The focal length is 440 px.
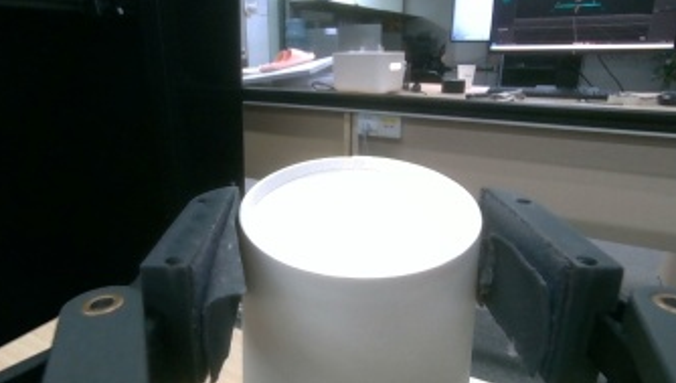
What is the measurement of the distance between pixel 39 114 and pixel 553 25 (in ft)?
5.58

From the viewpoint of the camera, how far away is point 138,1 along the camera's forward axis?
124.6 centimetres

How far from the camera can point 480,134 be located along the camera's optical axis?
4.667 feet

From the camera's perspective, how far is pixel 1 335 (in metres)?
1.22

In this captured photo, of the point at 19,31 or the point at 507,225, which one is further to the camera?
the point at 19,31

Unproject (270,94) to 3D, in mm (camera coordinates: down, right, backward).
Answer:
(-286, -201, -1285)

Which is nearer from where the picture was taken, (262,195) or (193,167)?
(262,195)

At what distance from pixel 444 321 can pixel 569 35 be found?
70.19 inches

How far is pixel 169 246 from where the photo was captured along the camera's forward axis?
7.3 cm

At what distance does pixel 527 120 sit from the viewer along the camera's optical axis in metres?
1.04

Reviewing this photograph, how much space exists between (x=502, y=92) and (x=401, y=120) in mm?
354

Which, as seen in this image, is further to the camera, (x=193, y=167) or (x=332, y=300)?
(x=193, y=167)

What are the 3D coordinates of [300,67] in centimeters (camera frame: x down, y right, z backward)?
(-51.0, -15.7, -181.2)

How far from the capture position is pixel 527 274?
0.08 metres

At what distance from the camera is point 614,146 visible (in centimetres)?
124.3

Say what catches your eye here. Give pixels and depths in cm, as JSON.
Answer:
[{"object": "uppermost cup", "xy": [359, 280], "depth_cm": 7.6}]

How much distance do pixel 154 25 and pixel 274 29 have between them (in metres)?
2.61

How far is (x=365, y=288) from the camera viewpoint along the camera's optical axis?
0.251 feet
